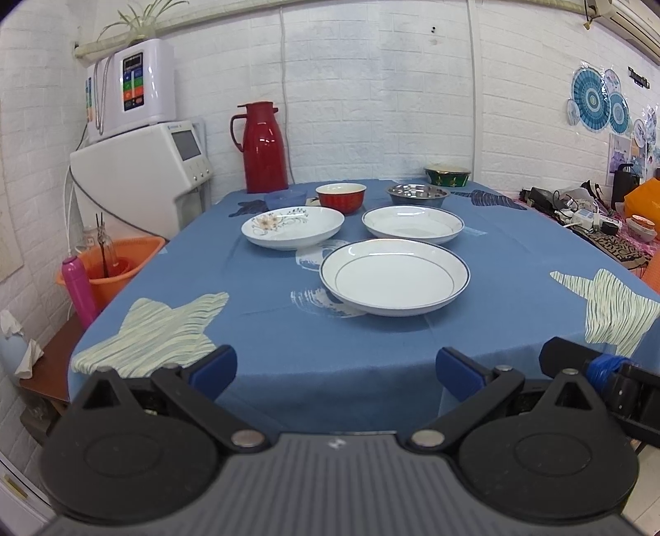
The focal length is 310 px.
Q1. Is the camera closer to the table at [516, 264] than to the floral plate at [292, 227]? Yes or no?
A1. Yes

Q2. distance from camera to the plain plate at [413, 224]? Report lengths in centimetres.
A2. Roughly 56.7 cm

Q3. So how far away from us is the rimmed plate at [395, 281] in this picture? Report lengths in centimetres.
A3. Roughly 38.1 cm

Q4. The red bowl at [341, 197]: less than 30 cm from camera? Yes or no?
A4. No

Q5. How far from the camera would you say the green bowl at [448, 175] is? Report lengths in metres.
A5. Roughly 0.908 m

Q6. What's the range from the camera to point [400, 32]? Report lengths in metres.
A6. Roughly 0.815 m

